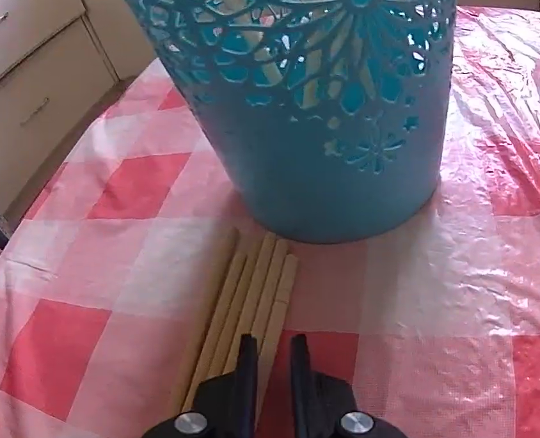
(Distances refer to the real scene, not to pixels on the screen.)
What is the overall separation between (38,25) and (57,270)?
123.0 cm

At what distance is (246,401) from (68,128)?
1408mm

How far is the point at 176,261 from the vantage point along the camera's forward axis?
0.586ft

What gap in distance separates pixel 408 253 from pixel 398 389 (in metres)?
0.056

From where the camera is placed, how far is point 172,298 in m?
0.164

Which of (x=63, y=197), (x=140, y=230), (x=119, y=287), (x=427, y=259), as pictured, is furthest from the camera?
(x=63, y=197)

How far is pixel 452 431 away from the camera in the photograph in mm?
98

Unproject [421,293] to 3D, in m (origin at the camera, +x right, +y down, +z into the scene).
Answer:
(0.056, 0.027, 0.135)

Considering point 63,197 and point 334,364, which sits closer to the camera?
point 334,364

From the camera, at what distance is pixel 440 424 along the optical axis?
0.101m

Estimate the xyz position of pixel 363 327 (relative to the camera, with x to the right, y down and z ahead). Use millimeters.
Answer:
(33, 38, 133)

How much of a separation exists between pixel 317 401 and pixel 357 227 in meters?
0.082

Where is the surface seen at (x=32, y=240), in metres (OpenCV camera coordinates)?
(-0.155, 0.011, 0.224)

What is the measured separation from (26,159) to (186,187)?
115.1 centimetres

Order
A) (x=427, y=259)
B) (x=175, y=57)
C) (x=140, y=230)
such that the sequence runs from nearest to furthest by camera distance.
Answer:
(x=175, y=57)
(x=427, y=259)
(x=140, y=230)

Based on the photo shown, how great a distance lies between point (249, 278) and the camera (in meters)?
0.161

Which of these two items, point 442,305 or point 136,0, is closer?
point 136,0

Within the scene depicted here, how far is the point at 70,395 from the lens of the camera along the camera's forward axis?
0.140 metres

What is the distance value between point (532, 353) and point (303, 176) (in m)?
0.102

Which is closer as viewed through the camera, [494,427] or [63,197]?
[494,427]

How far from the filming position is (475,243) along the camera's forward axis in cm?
14.3

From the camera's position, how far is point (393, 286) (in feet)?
0.462

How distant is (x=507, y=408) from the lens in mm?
97
